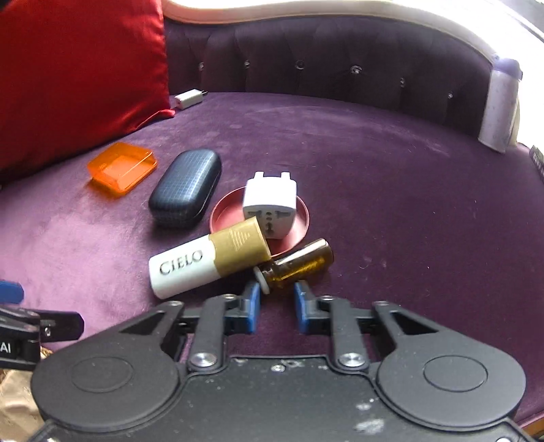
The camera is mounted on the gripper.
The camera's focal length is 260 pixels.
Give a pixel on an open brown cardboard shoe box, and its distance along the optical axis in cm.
I don't see the open brown cardboard shoe box anywhere in the frame.

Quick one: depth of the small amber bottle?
15.8 cm

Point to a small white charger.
(189,98)

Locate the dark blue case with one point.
(185,187)

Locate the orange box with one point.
(121,172)

